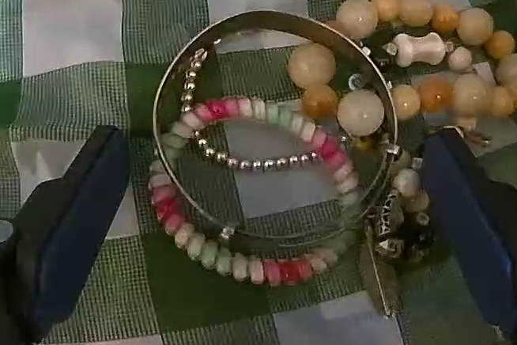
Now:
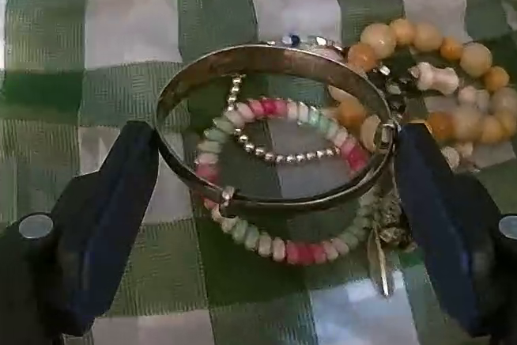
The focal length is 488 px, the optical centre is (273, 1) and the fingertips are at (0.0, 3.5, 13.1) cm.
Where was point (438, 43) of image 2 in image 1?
[429, 14]
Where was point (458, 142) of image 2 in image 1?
[458, 116]
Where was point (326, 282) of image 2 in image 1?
[295, 303]
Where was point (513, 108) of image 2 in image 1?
out of view
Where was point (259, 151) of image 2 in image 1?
[221, 157]
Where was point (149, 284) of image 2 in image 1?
[96, 307]
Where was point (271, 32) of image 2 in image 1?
[224, 16]
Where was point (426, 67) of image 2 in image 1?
[404, 39]
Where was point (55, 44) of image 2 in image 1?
out of view
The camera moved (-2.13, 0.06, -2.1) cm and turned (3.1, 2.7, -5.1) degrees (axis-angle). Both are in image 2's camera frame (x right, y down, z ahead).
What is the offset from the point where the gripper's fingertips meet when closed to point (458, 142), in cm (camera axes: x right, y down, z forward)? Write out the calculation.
Same point in image 1: (458, 116)
Lens distortion: too large to triangulate
Depth ≈ 15.2 cm
Right of the camera ≈ 6.3 cm
Down from the camera ≈ 4.7 cm
Offset = (right, down, depth) - fingertips = (6.3, 4.7, 15.2) - (0.0, 3.5, 13.1) = (6.3, 1.2, 2.1) cm
Between the fingers? no
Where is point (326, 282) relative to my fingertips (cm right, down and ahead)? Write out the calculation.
Same point in image 1: (295, 303)
Lens distortion: too large to triangulate
Depth ≈ 12.2 cm
Right of the camera ≈ 1.5 cm
Down from the camera ≈ 8.0 cm
Offset = (right, down, depth) - fingertips = (1.5, 8.0, 12.2) - (0.0, 3.5, 13.1) = (1.5, 4.5, -0.9) cm
Between the fingers? no
